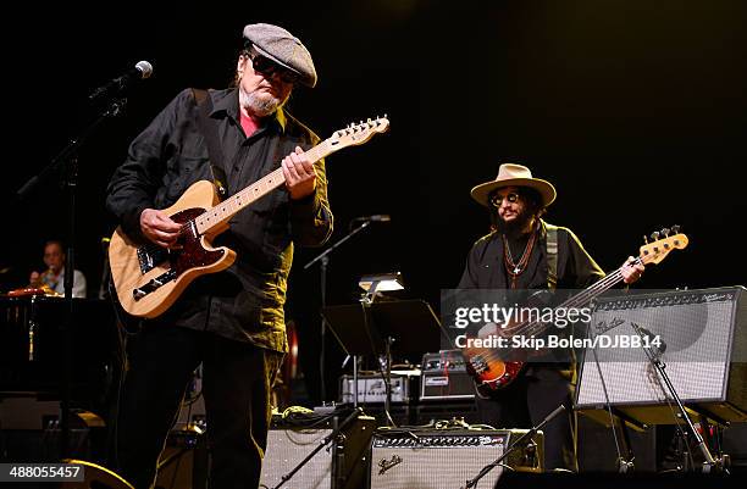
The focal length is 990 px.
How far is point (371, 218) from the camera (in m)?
8.81
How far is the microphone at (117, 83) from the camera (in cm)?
409.0
